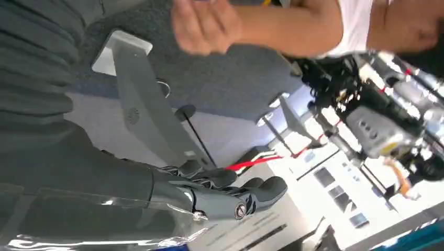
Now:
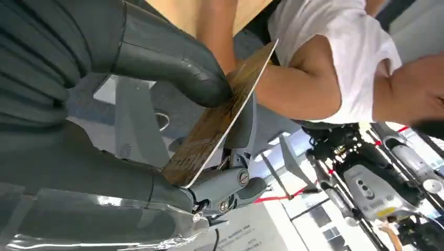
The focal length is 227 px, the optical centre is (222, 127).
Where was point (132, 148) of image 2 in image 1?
[141, 114]
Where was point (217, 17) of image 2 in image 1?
out of view
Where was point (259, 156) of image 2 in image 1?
[261, 120]
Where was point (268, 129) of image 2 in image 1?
[267, 91]
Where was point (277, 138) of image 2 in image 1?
[277, 100]
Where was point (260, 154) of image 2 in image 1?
[262, 118]
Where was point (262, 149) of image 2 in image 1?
[263, 113]
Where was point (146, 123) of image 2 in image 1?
[149, 87]
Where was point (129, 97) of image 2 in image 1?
[128, 63]
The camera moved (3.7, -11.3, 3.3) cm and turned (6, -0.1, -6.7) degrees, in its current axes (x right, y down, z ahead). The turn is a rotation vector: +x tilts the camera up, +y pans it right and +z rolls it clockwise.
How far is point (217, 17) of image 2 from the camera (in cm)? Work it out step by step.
Match in image 1: out of view, so can't triangulate
Depth by eye ≈ 44.6 cm
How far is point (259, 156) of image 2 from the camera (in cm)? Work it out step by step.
Match in image 1: (261, 120)
Lens distortion: small
Without the rotation = (261, 120) rotated by (-6, 0.1, 6.7) degrees = (261, 148)
Parallax in y = 148 − 156 = -8 px, too small to triangulate
Depth by eye ≈ 389.9 cm
